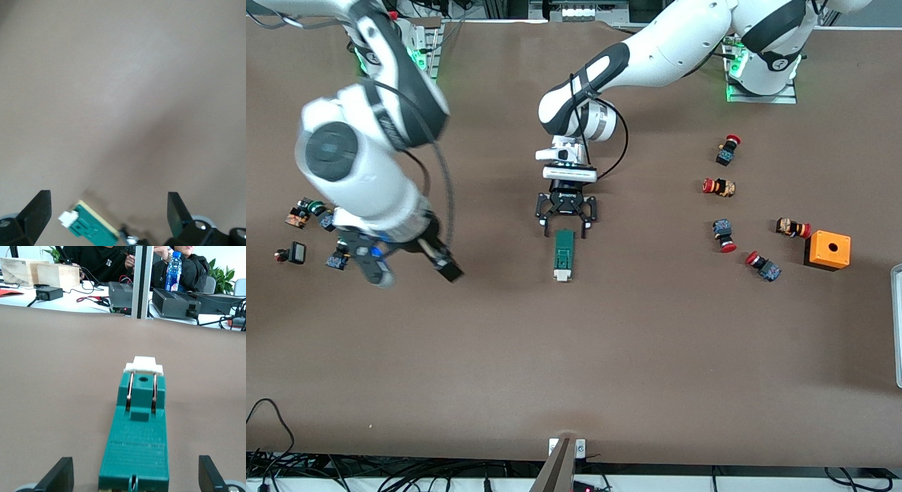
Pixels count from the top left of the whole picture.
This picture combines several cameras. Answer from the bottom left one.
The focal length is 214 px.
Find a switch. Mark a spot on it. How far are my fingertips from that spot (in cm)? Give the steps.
Where the fingertips would meet: pixel (137, 460), depth ~ 16.4 cm
Switch: pixel (138, 433), depth ~ 15.2 cm
Forward = object depth - fingertip depth = 15.2 - 16.4 = -1.2 cm
Right of the fingertips ~ 0.1 cm
Down from the fingertips ~ -2.4 cm
Straight-line distance = sqrt(forward**2 + right**2 + down**2) = sqrt((-1.2)**2 + 0.1**2 + (-2.4)**2) = 2.7 cm
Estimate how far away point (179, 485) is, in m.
0.153
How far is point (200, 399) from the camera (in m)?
0.258
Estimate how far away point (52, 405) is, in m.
0.218
